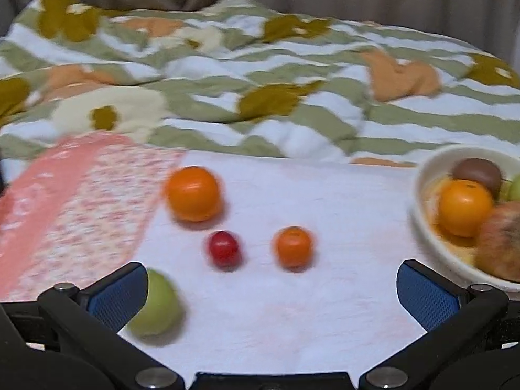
**How much is the width of the red cherry tomato at (225, 252)?**
about 2.7cm

**How long would a straight line from the blemished reddish apple at (516, 236) to the red cherry tomato at (225, 252) be?**
about 24.4cm

